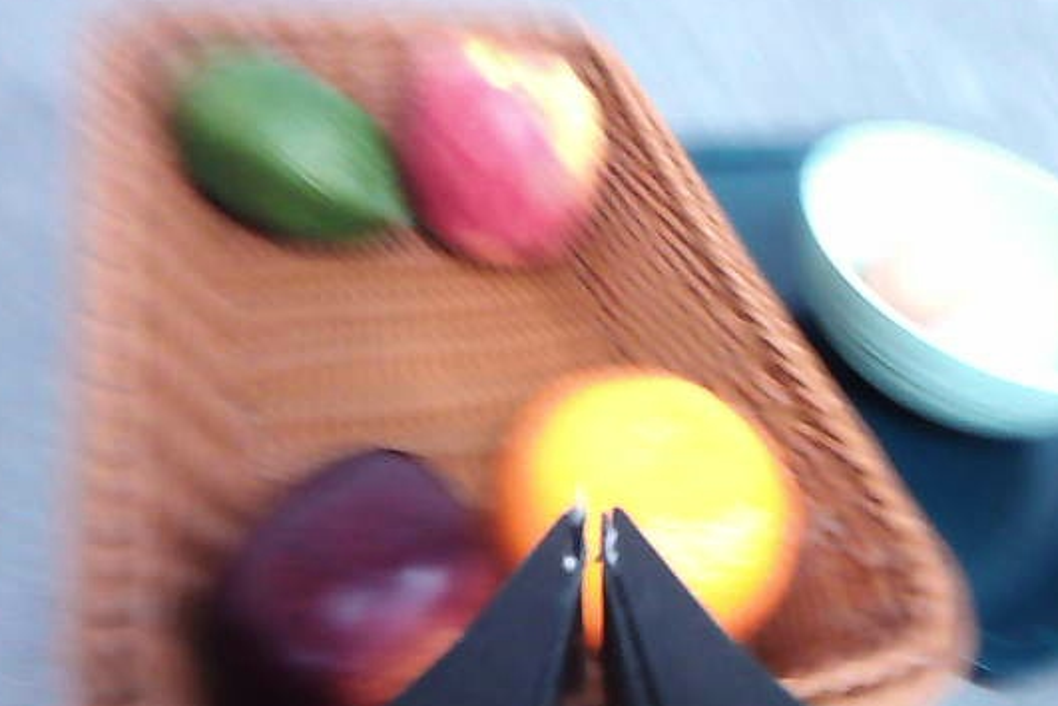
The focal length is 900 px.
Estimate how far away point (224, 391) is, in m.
0.276
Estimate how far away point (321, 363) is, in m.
0.305
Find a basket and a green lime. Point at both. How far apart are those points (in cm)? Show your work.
Basket: at (246, 355), depth ≈ 29.9 cm
Green lime: at (285, 152), depth ≈ 30.5 cm
Difference in the image plane ≈ 6.9 cm
Depth difference = 30.5 - 29.9 = 0.6 cm
Distance = sqrt(difference in the image plane^2 + depth difference^2) = sqrt(6.9^2 + 0.6^2) = 6.9 cm
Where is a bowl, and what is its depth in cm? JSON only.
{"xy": [967, 282], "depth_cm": 40.7}
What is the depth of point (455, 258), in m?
0.354
